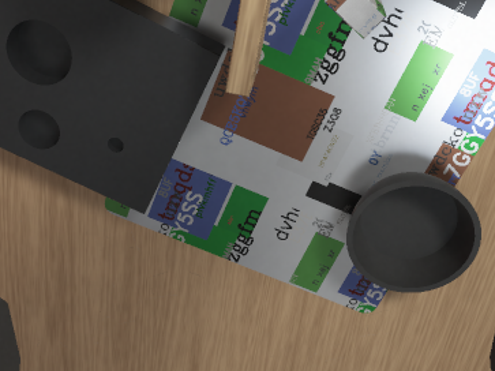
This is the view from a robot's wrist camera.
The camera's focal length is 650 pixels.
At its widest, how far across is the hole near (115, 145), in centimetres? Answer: ~1.2 cm
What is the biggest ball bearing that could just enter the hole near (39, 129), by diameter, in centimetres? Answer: ~3.1 cm
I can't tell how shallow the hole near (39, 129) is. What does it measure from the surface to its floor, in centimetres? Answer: ~1.2 cm
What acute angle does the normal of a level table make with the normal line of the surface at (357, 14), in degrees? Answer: ~0°
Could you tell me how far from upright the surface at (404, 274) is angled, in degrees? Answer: ~15°
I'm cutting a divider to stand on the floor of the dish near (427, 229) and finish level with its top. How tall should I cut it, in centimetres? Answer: ~2.7 cm
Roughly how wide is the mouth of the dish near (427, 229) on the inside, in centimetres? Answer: ~8.7 cm
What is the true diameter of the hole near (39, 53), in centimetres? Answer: ~4.5 cm
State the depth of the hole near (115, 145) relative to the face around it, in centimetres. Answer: ~0.6 cm
